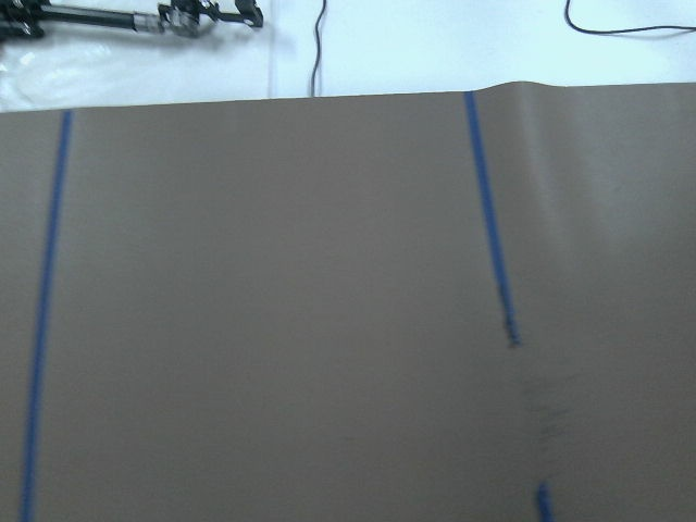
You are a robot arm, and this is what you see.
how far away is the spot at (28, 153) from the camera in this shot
47.7 cm.
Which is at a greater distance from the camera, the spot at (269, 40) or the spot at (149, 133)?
The spot at (269, 40).
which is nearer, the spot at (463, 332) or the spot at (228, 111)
The spot at (463, 332).
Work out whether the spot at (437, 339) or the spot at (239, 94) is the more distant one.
The spot at (239, 94).
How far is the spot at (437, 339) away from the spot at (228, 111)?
29.0 cm.
